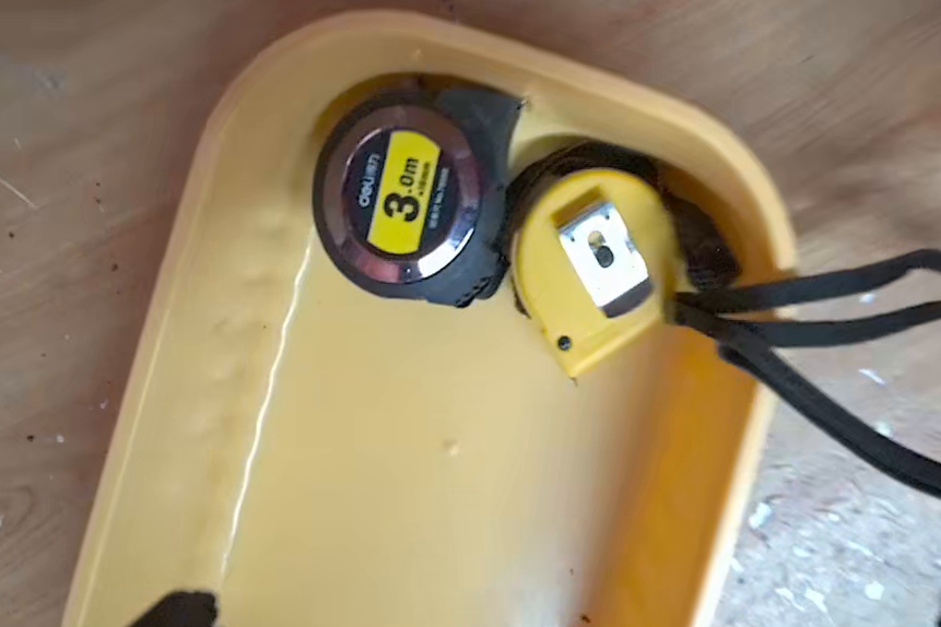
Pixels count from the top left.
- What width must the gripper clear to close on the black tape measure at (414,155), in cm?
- A grasp on the black tape measure at (414,155) requires a jaw opening of about 5.9 centimetres.
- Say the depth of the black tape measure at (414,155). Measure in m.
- In camera coordinates, the black tape measure at (414,155) has a depth of 0.225 metres.
